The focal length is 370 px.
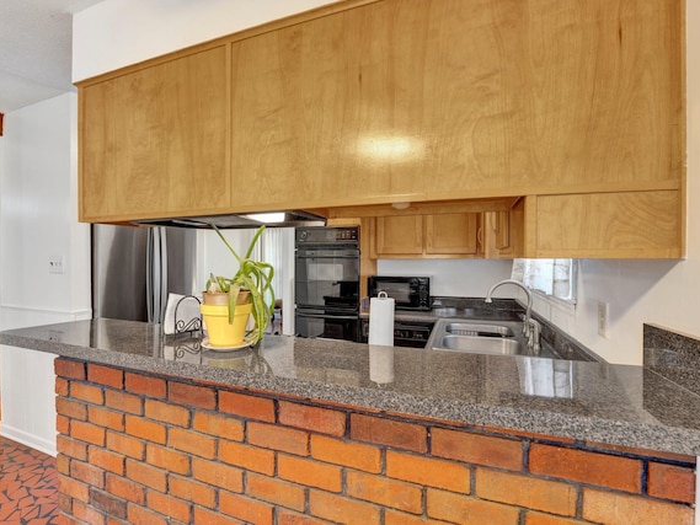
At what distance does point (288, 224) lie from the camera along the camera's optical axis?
1.56m

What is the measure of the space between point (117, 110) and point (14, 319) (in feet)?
8.22

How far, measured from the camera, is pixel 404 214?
1342 millimetres

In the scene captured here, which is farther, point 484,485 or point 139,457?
point 139,457

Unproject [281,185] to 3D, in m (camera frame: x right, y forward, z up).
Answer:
(-0.22, 1.19, 0.25)

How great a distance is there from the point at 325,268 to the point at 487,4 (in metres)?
2.81

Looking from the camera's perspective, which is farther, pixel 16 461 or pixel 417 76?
pixel 16 461

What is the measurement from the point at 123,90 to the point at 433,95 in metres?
1.22

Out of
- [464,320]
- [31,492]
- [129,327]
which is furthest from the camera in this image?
[464,320]

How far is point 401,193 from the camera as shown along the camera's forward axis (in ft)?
3.44

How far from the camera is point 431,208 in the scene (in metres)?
1.23

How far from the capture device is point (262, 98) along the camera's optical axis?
1.20 metres

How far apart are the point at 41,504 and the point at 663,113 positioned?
3.35m

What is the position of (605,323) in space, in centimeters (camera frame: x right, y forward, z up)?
(89, 135, -22)

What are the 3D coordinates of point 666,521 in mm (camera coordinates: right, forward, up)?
(557, 687, -458)

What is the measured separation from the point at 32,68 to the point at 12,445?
9.04 feet

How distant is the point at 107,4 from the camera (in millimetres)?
1526

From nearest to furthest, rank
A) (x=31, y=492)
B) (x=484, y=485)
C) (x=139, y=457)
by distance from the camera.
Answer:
(x=484, y=485), (x=139, y=457), (x=31, y=492)

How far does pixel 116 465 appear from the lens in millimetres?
1159

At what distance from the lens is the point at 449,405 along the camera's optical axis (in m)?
0.67

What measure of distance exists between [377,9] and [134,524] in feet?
5.60

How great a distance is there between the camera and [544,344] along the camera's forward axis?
2.30 meters
